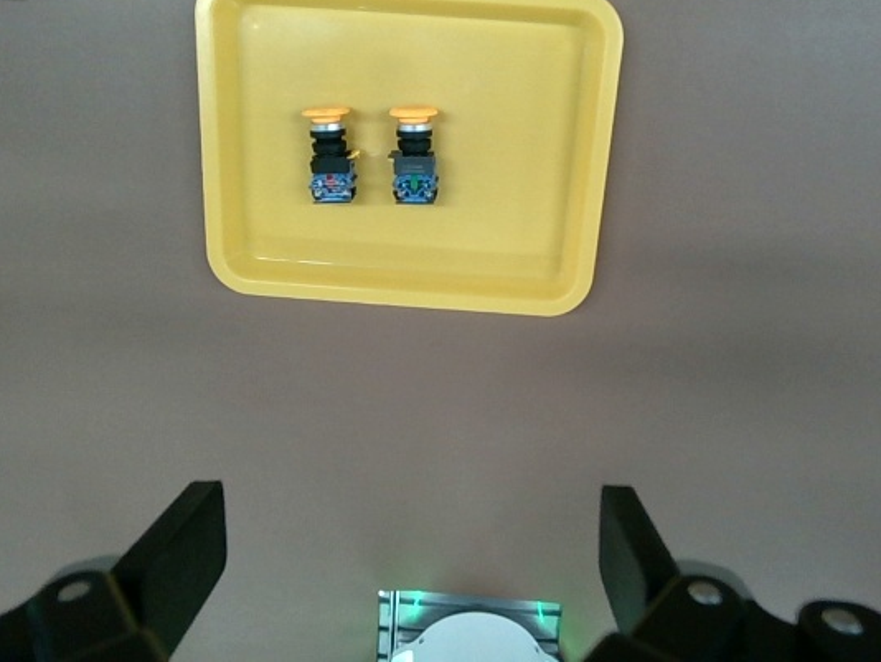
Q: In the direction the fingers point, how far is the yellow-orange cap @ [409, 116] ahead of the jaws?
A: Roughly 0.368m ahead of the tips.
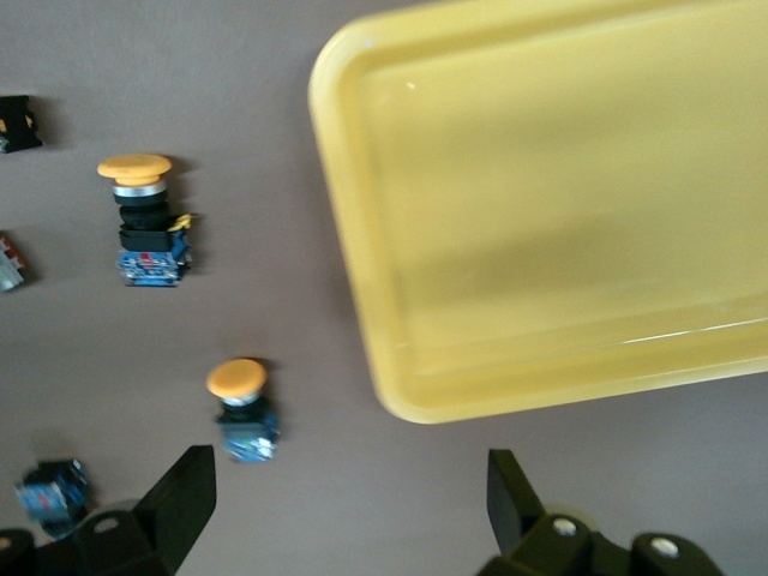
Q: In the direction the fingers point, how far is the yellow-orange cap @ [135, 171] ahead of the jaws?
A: Roughly 0.111m ahead of the tips.
